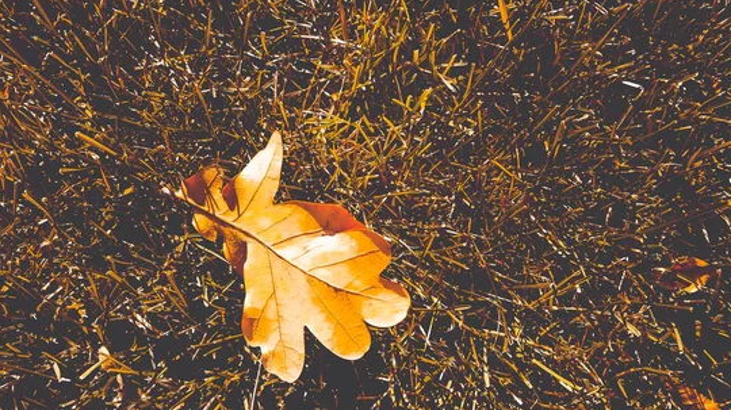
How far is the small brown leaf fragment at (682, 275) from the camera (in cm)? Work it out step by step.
Opposite edges: (661, 287), (709, 263)
Physical size ~ 2.8 cm
Apparent size = sqrt((709 - 661)**2 + (287 - 263)**2) = 54 px
Focal length ~ 520 px
Distance from the camera = focal length * physical size / apparent size = 520 * 2.8 / 54 = 27.0 cm
